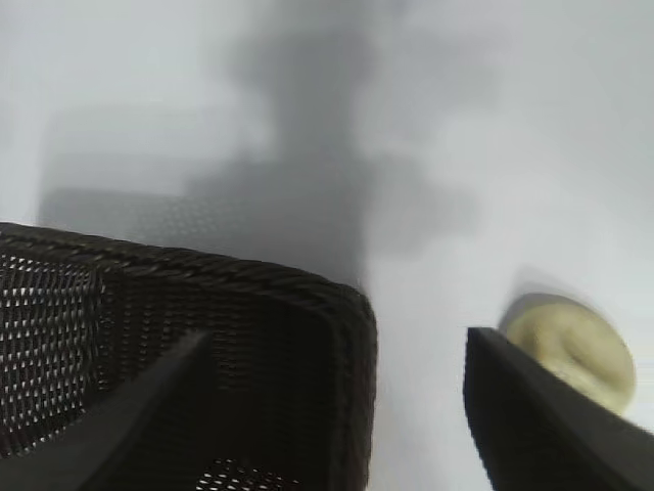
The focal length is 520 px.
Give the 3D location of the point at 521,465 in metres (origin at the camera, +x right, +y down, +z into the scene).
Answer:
(0.033, 0.040, 0.091)

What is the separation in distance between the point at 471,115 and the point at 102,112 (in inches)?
11.76

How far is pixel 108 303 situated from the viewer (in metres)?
0.408

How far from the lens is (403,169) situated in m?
0.336

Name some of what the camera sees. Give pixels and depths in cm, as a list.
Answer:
- pastry (572, 349): 27.6 cm

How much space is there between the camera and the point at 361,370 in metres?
0.226

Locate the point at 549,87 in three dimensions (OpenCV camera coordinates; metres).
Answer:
(0.127, -0.085, 0.306)

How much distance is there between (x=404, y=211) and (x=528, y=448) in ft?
0.826

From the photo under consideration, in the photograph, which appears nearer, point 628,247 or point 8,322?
point 628,247

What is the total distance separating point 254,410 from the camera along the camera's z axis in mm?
358

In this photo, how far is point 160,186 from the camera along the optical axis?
0.410m

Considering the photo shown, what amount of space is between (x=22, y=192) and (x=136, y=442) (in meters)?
0.459

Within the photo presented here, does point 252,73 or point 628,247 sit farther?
point 252,73

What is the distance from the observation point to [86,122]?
44.3 centimetres

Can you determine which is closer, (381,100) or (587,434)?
(587,434)

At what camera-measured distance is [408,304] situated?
331mm

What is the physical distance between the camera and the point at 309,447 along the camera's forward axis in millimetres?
342

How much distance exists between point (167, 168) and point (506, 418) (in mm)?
360
